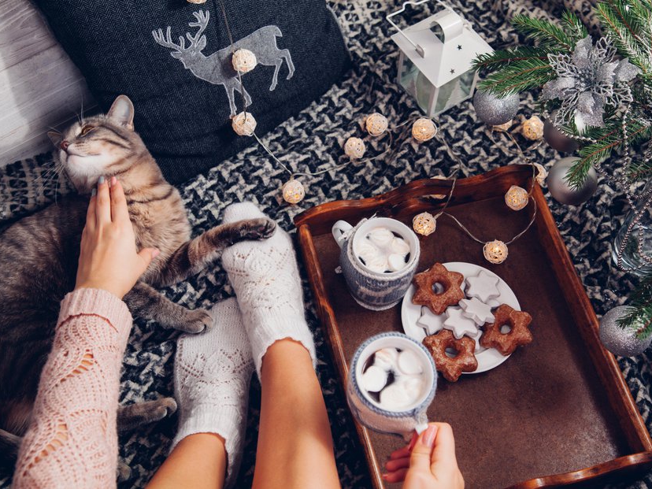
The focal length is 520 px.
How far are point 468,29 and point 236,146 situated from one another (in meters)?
0.58

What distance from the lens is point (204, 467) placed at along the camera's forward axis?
911 mm

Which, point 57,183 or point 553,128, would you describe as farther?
point 57,183

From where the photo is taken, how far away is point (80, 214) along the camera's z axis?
1.13 m

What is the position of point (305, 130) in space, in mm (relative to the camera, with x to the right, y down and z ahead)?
(-49, -283, 1298)

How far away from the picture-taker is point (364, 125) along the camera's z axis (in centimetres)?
129

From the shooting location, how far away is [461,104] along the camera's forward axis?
4.18ft

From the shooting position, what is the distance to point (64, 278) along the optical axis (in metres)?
1.10

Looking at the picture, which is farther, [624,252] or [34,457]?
[624,252]

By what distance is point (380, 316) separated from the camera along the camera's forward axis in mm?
1017

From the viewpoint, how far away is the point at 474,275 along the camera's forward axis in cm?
102

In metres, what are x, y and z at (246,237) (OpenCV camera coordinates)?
(-0.17, -0.02, 1.13)

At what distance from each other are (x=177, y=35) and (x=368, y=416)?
0.79 meters

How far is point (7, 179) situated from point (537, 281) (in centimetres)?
115

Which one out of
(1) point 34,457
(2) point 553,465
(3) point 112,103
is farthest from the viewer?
(3) point 112,103

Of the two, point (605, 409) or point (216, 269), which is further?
point (216, 269)

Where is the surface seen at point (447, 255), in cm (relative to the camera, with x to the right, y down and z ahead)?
(25, 2, 107)

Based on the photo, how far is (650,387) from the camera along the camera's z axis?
1017 mm

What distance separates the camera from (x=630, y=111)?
782mm

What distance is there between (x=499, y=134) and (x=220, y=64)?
0.66m

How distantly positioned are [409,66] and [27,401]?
106cm

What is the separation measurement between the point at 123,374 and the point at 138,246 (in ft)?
0.88

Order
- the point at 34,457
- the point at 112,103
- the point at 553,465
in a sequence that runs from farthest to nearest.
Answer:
1. the point at 112,103
2. the point at 553,465
3. the point at 34,457
